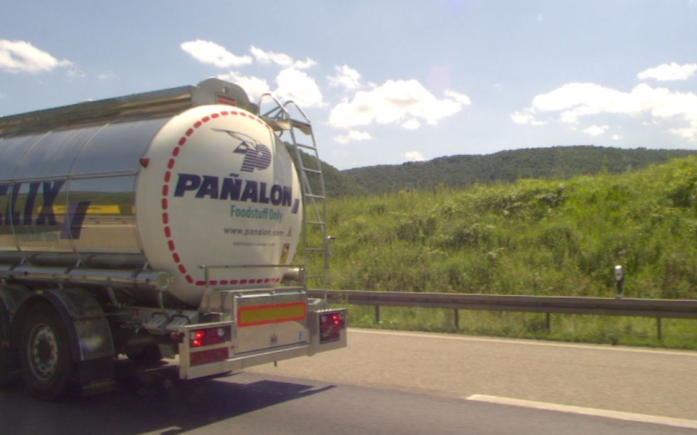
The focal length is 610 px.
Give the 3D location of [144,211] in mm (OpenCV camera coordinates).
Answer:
(-1945, -48, 6054)

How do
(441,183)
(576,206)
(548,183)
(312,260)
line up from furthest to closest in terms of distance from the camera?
1. (441,183)
2. (548,183)
3. (576,206)
4. (312,260)

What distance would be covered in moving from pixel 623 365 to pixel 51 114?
8335mm

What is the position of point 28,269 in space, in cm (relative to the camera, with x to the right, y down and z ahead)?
(-362, 58, 727)

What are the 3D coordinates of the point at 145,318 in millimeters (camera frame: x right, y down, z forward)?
(-2153, 1051, 6697)

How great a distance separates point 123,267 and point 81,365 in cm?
104

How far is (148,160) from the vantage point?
20.0 ft

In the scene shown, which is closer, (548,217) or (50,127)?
(50,127)

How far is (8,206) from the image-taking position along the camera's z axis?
24.8 ft

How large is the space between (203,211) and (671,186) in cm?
1437

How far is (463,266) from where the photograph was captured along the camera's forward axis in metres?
16.3

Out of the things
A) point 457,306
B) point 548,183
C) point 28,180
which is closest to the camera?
point 28,180

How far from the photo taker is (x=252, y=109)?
21.4ft

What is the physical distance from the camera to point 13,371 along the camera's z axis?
7110 millimetres

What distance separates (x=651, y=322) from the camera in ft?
38.8

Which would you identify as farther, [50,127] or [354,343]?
[50,127]

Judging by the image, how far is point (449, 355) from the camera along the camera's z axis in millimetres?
9399

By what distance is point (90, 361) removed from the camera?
6.25 meters

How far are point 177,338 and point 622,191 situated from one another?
44.4 feet

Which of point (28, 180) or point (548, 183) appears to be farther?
point (548, 183)

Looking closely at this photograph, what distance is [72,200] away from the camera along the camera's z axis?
6.78 m

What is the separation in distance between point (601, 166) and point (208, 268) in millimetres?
14671

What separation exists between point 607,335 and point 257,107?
24.7 feet
